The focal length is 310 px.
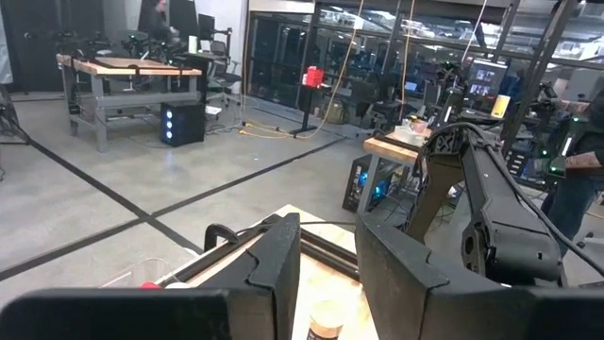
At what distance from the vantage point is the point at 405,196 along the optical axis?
3147mm

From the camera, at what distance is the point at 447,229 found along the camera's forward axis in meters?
2.811

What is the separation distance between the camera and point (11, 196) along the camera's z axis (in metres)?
2.332

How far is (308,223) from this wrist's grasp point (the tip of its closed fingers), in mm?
861

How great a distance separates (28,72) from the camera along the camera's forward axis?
4419mm

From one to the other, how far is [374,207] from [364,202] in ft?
1.883

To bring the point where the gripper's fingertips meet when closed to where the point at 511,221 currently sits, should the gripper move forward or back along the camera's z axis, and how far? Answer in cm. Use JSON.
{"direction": "forward", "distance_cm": 19.5}

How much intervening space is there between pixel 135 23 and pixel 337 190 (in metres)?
3.480

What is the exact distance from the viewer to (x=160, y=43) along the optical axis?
12.436ft

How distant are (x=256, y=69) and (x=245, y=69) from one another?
0.655 feet

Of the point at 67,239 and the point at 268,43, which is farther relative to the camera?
the point at 268,43

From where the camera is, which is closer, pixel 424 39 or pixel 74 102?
pixel 74 102

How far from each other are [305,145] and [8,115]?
3517 mm

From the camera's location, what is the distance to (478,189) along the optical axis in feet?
1.161

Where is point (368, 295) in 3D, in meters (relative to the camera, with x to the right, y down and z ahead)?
(0.019, 0.037, 0.091)

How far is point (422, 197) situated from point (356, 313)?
0.294m

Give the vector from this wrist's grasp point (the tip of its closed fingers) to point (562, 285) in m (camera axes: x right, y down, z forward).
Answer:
(0.222, 0.082, 0.162)

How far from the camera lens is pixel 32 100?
4.628 meters

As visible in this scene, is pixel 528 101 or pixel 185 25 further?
pixel 185 25

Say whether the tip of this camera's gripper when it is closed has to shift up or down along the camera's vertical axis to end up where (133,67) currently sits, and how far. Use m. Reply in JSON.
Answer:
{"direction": "up", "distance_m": 1.160}

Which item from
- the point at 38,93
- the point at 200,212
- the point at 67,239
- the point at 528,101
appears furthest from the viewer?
the point at 38,93

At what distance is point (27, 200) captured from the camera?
2325mm

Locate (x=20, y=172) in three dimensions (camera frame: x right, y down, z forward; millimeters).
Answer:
(-2525, -6, 2686)

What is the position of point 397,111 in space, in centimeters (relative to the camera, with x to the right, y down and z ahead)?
(136.8, -89.0, 444.4)

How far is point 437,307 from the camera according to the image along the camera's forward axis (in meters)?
0.055

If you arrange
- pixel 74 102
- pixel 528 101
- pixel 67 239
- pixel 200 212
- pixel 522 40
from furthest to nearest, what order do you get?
pixel 522 40
pixel 74 102
pixel 200 212
pixel 67 239
pixel 528 101

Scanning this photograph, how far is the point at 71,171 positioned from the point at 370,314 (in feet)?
10.595
